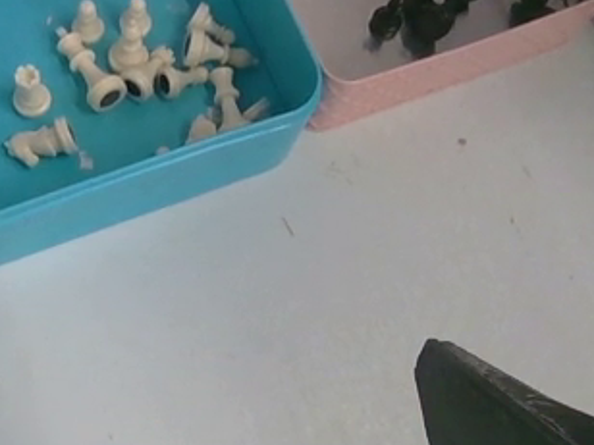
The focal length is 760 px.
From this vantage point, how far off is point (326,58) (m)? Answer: 0.393 metres
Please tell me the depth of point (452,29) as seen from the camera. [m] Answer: 0.416 metres
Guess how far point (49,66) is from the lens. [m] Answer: 0.356 metres
